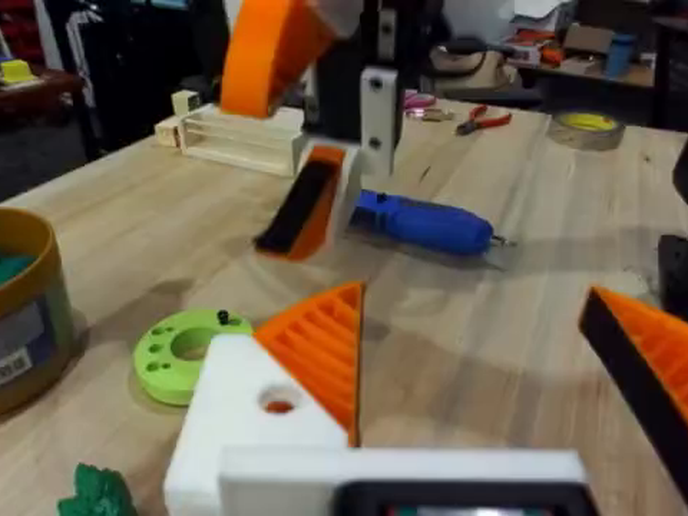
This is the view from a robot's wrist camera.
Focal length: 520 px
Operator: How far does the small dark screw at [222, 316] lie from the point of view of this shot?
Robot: The distance between the lens and the small dark screw at [222, 316] is 0.40 meters.
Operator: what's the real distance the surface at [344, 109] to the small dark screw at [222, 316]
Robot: The estimated distance from the small dark screw at [222, 316] to the surface at [344, 109] is 0.19 meters.
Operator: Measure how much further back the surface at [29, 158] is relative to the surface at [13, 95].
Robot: In this image, the surface at [29, 158] is behind the surface at [13, 95] by roughly 1.59 meters.
